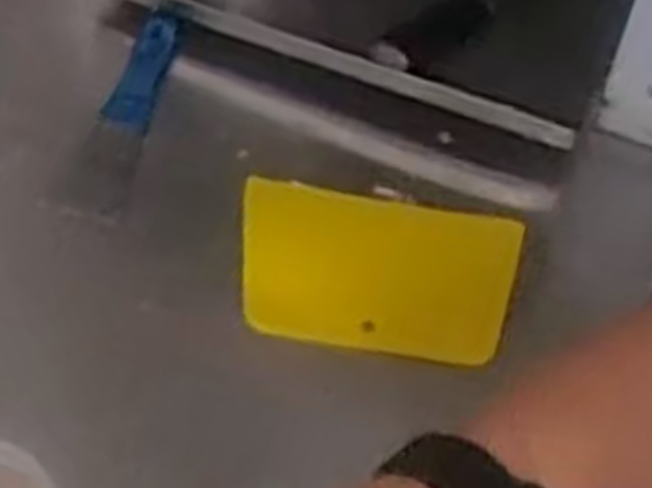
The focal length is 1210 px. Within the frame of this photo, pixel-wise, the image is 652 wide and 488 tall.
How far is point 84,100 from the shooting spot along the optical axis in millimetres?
783

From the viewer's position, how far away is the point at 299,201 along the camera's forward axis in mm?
727

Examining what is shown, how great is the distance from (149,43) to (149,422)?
282 mm

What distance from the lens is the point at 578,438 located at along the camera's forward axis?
0.364 meters

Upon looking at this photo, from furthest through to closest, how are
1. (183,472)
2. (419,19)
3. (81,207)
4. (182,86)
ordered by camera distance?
(419,19)
(182,86)
(81,207)
(183,472)

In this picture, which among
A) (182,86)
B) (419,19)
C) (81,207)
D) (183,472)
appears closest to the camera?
(183,472)

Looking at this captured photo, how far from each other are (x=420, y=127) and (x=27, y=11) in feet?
0.944

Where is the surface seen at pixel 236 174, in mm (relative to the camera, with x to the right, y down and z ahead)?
(-55, -43, 746)

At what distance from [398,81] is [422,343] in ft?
0.606

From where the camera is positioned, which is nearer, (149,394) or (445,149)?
(149,394)

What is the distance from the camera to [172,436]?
650mm

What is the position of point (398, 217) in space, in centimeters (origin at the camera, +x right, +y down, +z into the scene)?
(4.3, -1.6, 72.5)

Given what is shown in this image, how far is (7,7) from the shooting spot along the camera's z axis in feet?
2.721

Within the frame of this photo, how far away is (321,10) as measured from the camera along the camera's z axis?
870 millimetres

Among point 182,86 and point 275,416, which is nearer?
point 275,416

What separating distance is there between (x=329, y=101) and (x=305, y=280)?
0.161 metres

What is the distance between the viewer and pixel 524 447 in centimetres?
36.3

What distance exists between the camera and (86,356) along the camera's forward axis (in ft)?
2.157

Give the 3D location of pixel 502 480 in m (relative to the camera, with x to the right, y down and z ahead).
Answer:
(0.050, 0.067, 0.358)

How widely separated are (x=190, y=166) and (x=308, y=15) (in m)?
0.186

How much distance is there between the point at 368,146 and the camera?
30.79 inches

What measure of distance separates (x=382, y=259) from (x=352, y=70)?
0.146m

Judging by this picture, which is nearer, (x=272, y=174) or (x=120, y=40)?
(x=272, y=174)
